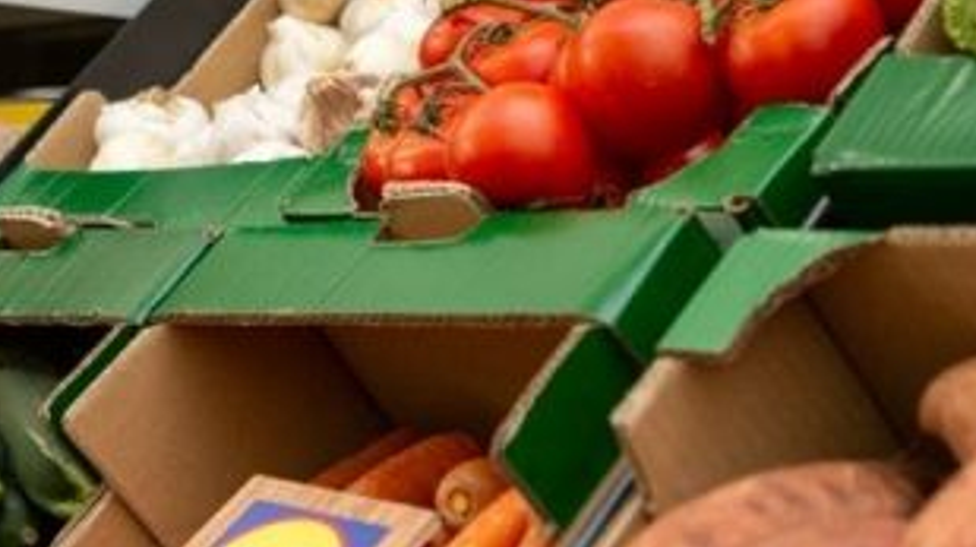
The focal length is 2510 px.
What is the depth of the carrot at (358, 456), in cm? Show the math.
Opposite edges: (321, 486), (410, 428)
Physical size ≈ 9.5 cm
Size in pixels = √((410 − 321)² + (486 − 428)²) = 106 px
Distance from the camera = focal length × physical size / size in pixels = 2510 × 9.5 / 106 = 225.0 cm
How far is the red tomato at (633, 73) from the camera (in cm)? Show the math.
Opposite edges: (610, 3), (674, 157)
Physical size ≈ 14.2 cm
Size in pixels = √((674 − 610)² + (157 − 3)²) = 167 px
Distance from the camera = focal length × physical size / size in pixels = 2510 × 14.2 / 167 = 213.4 cm
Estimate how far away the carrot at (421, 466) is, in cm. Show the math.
Opposite edges: (373, 499), (468, 436)
Physical size ≈ 9.9 cm
Size in pixels = √((468 − 373)² + (499 − 436)²) = 114 px
Distance from the camera = focal length × physical size / size in pixels = 2510 × 9.9 / 114 = 218.0 cm
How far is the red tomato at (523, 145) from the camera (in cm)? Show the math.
Opposite edges: (445, 146), (594, 146)
Physical size ≈ 12.5 cm
Size in pixels = 594 − 445 = 149 px
Distance from the camera = focal length × physical size / size in pixels = 2510 × 12.5 / 149 = 210.6 cm
